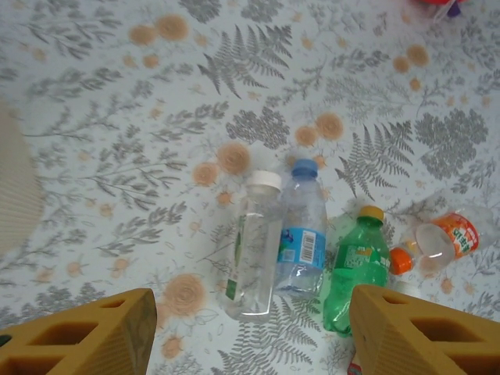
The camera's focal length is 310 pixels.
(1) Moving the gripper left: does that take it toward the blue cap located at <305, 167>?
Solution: No
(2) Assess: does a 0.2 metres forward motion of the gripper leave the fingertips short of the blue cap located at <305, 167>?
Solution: Yes
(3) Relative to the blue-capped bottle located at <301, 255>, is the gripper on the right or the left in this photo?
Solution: left
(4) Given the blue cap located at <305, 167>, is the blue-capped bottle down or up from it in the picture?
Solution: down
